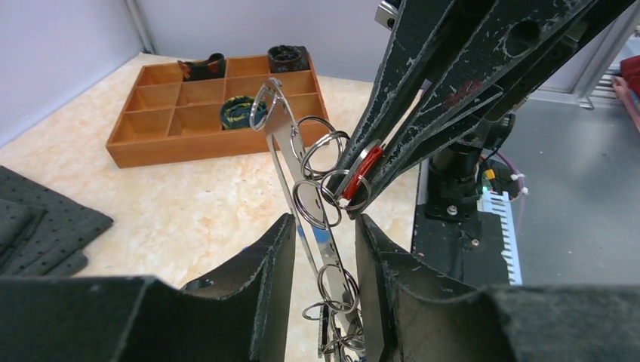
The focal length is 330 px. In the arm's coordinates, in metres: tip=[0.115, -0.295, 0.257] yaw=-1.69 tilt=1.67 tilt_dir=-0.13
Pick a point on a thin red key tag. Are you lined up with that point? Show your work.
Thin red key tag: pixel (374, 154)
Going straight down, the gripper lands at: (325, 223)
Offset right in the picture ≈ 0.019 m
Offset up in the picture ≈ -0.009 m (as if seen from straight overhead; perspective puts the point's pixel above the landing spot)
Picture right, in the arm's axes = (cos(yaw), sin(yaw)) = (cos(-1.69), sin(-1.69)) = (-0.119, -0.993)
Picture up, in the arm's axes = (-sin(yaw), cos(yaw)) = (0.993, -0.119)
Move = offset right × picture right + offset up × picture up = 0.019 × (-0.119, -0.993) + (-0.009) × (0.993, -0.119) = (-0.011, -0.018) m
New position = tip + move = (0.115, -0.295) + (-0.011, -0.018) = (0.104, -0.313) m
Distance to move = √((-0.011)² + (-0.018)²) = 0.021 m
Lined up (within 0.02 m)? 0.021 ≥ 0.02, so no
